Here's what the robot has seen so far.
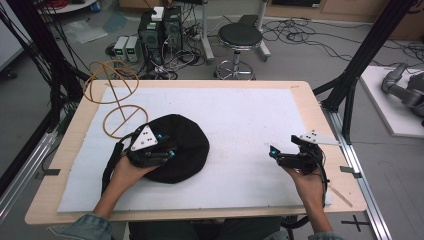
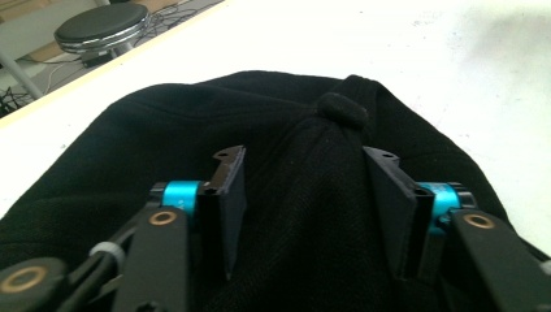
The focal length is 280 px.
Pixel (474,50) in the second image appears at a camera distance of 28.2 centimetres.
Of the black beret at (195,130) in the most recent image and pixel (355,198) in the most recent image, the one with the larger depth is the black beret at (195,130) in the most recent image.
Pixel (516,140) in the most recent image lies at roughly 19.3 centimetres from the camera.
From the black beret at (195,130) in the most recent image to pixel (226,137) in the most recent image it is 2.2 centimetres.
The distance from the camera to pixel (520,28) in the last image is 30.2 centimetres.
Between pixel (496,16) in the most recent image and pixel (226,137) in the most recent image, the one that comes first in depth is pixel (226,137) in the most recent image.
